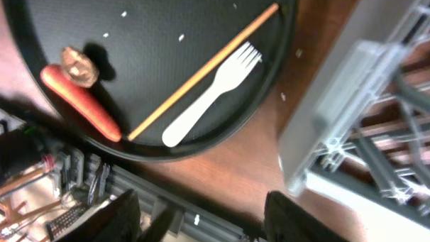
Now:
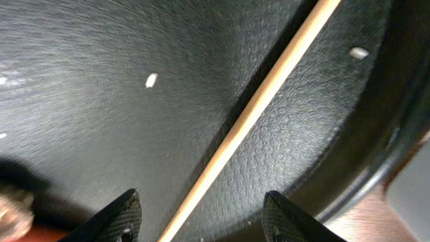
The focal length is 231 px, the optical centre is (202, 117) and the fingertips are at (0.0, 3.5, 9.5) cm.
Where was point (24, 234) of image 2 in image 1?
[87, 87]
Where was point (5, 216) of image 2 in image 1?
[87, 72]
